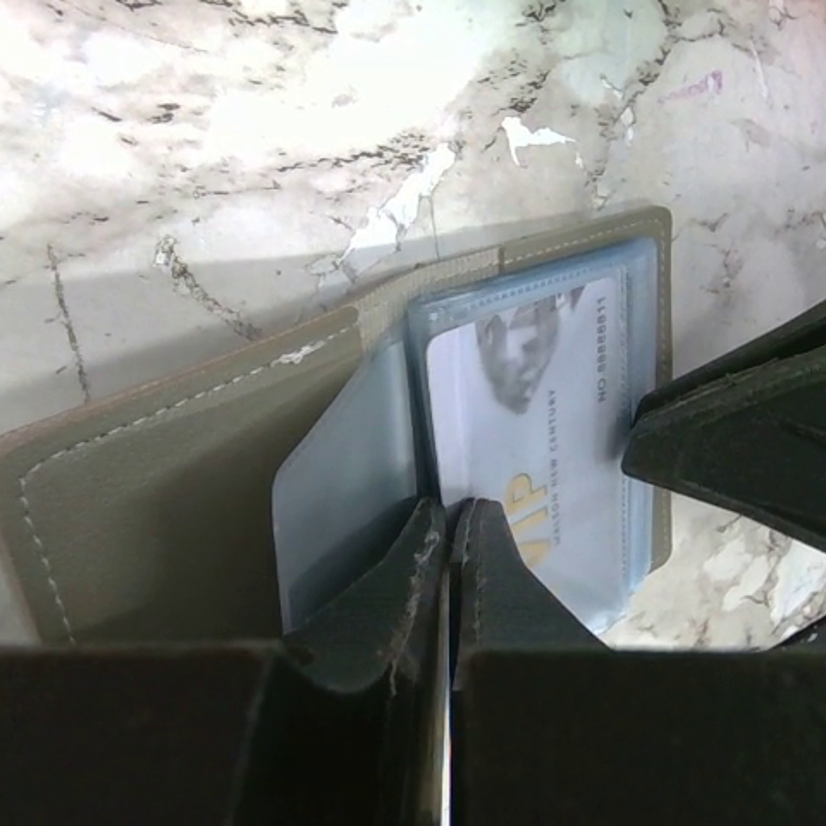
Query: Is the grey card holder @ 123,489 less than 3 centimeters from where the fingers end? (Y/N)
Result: N
